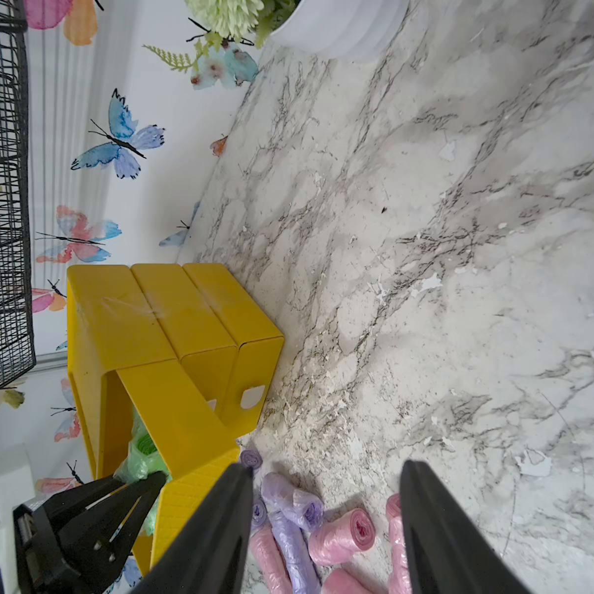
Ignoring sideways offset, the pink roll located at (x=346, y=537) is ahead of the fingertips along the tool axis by 15 cm.
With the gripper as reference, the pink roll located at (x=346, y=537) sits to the right.
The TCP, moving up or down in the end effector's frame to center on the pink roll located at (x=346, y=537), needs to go 30 cm down.
